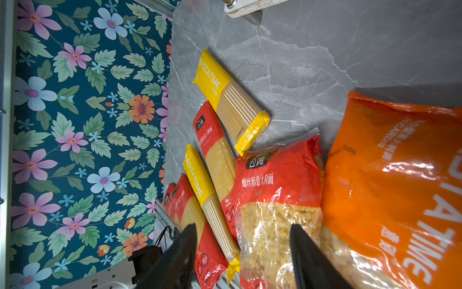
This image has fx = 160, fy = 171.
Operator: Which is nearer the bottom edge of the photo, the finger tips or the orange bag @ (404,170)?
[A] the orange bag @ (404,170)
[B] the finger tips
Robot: B
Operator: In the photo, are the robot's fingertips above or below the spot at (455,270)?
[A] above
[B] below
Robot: A
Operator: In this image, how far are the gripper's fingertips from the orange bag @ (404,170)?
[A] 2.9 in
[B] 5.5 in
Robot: B
